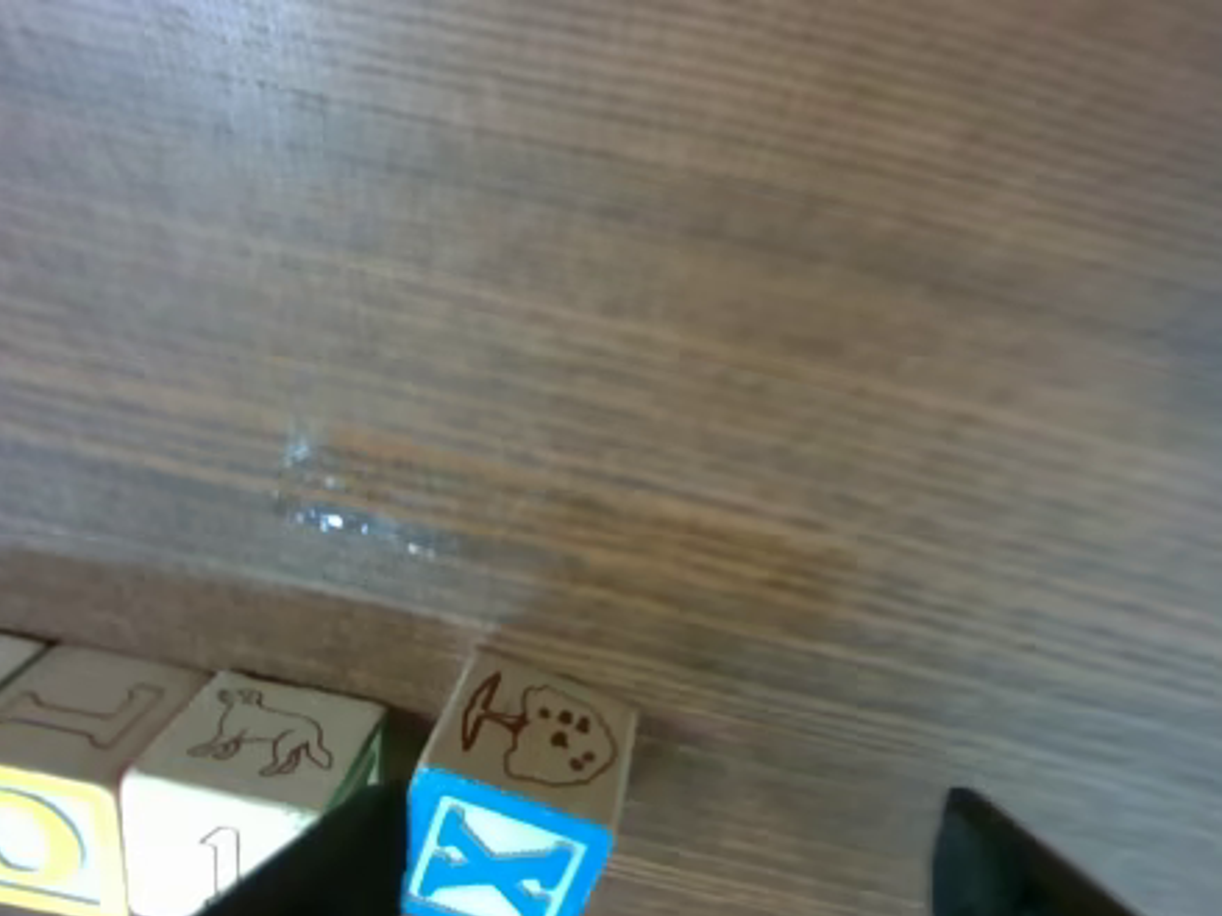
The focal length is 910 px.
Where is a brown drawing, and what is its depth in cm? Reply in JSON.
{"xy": [254, 725], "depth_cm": 14.7}
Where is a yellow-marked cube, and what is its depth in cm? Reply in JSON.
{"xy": [26, 764], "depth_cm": 13.3}
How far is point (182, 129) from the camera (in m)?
0.12
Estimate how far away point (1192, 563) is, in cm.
13.8
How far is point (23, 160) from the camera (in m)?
0.13
